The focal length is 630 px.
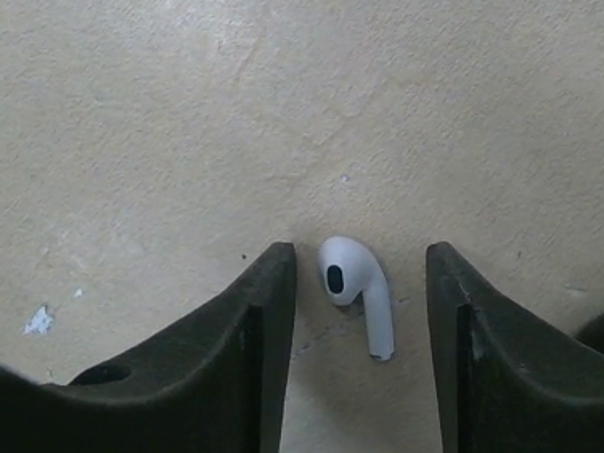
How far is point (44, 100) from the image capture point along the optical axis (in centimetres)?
15.4

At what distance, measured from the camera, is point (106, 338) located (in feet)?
0.538

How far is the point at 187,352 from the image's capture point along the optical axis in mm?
86

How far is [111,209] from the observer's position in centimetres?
15.8

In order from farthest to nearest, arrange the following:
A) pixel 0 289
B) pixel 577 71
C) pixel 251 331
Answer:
pixel 0 289 > pixel 577 71 > pixel 251 331

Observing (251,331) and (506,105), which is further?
(506,105)

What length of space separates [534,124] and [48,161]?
0.116 meters

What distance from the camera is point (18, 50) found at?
6.01 inches

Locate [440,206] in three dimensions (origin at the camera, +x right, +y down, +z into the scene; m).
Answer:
(0.033, -0.005, 0.149)

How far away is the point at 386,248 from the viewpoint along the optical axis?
153mm

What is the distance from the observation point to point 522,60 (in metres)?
0.141

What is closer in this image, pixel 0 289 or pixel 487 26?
pixel 487 26

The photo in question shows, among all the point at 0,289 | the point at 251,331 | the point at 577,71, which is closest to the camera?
the point at 251,331

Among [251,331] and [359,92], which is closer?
[251,331]

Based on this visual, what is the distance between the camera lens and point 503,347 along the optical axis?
0.083 m

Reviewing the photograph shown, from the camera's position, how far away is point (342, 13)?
0.143 metres

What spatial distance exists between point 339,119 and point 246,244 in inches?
1.49

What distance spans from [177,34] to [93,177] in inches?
1.57

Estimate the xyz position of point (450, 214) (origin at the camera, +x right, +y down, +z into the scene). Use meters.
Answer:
(0.036, -0.003, 0.149)

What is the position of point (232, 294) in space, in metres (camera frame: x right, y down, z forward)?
(-0.012, 0.011, 0.110)

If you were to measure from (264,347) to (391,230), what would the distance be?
5.8 cm

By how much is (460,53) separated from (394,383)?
8.2cm
